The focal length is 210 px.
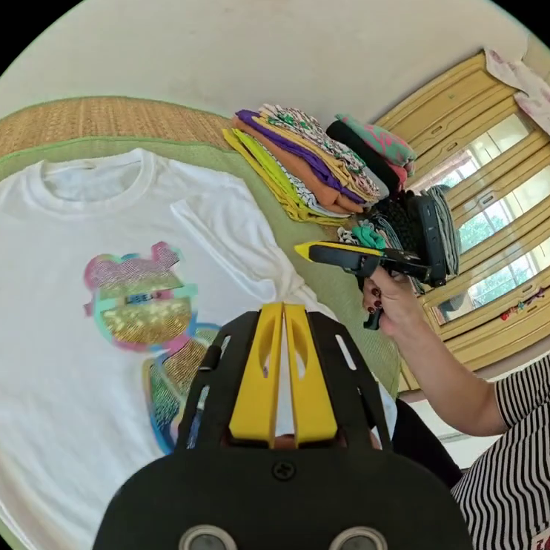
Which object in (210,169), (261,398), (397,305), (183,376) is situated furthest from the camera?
(210,169)

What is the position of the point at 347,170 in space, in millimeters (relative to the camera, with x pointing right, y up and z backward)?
(164, 250, -445)

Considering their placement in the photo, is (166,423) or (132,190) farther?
(132,190)

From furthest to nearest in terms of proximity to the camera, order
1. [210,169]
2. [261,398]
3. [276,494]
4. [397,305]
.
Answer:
1. [210,169]
2. [397,305]
3. [261,398]
4. [276,494]

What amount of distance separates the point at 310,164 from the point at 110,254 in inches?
17.80

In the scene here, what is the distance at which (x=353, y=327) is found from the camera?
0.42m

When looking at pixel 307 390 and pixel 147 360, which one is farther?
pixel 147 360

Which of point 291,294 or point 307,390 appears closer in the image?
point 307,390

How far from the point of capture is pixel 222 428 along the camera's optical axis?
0.178 ft

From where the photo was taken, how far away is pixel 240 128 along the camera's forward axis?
1.840 feet

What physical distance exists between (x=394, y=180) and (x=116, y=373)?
3.540 feet

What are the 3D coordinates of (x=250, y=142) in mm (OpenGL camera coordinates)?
(-71, 389, -551)

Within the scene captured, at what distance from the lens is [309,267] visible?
17.55 inches

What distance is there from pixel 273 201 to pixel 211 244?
0.26 metres

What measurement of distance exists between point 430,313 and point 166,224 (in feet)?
5.08

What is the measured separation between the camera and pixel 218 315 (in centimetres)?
24.8

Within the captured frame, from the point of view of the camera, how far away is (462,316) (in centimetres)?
103.9

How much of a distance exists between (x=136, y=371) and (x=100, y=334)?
5.1 centimetres

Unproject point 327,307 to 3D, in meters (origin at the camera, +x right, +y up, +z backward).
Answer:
(0.098, -0.060, -0.378)

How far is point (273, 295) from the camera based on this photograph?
1.043 ft

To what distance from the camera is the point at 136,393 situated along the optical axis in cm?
14.5

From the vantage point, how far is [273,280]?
1.092ft

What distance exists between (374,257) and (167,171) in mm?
373
